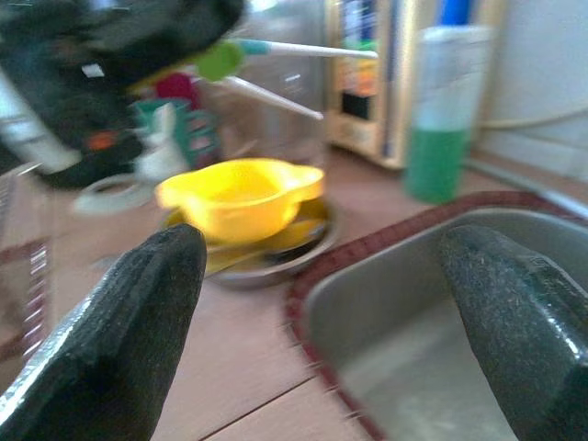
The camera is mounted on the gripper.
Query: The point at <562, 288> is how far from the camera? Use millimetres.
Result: Looks like 64 millimetres.
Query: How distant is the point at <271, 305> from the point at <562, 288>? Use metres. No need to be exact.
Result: My estimate is 0.23 metres.
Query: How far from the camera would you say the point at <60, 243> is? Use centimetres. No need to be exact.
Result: Around 37 centimetres.
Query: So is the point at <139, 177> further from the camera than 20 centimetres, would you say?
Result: yes
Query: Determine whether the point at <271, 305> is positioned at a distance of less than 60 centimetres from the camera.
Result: yes
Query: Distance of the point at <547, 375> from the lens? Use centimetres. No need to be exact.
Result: About 6 centimetres.
